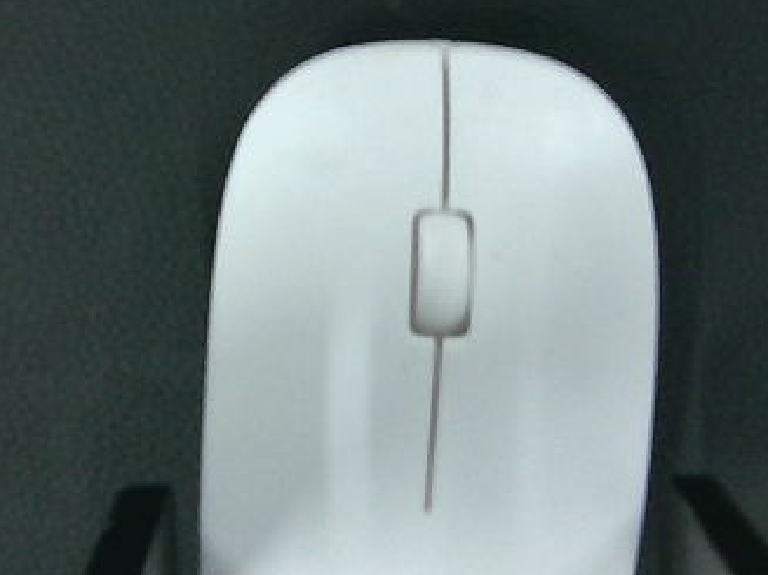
fingers to the mouse how far
Use meters. 0.04 m
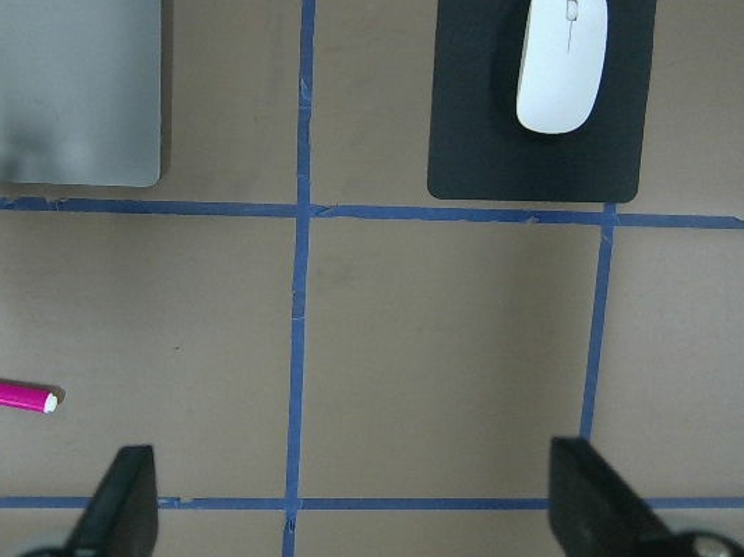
fingers to the mouse how far
Use meters. 0.38 m
